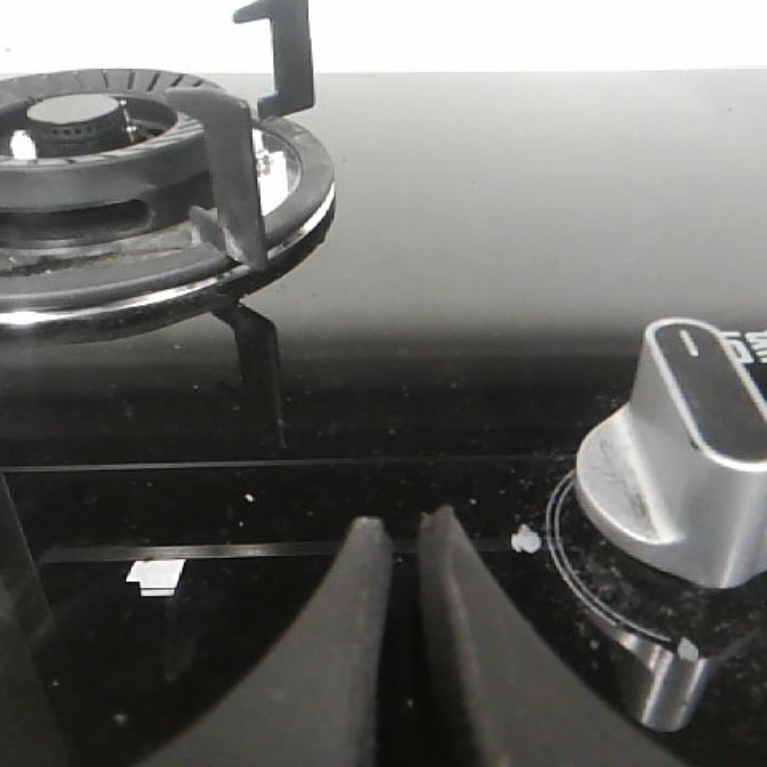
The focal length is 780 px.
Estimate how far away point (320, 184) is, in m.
0.31
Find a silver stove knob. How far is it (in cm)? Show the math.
Position in the image: (692, 464)
Edges: (649, 564), (752, 380)
Apparent size = √((752 - 649)² + (564 - 380)²) = 211 px
Physical size ≈ 3.8 cm
Distance from the camera = focal length × physical size / apparent size = 780 × 3.8 / 211 = 14.0 cm
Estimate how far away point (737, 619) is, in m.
0.15
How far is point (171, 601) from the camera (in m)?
0.15
